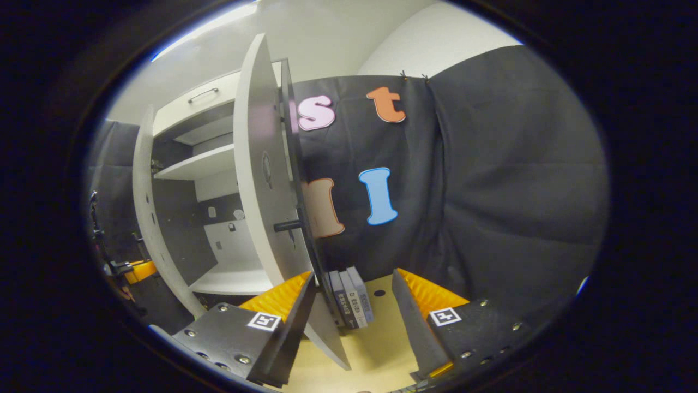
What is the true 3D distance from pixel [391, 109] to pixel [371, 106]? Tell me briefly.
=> Straight line: 86 millimeters.
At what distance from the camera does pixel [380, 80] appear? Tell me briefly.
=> Roughly 646 millimeters.
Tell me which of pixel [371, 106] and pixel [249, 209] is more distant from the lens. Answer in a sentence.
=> Pixel [371, 106], it's more distant.
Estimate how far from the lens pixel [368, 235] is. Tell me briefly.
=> 660 millimeters, roughly.
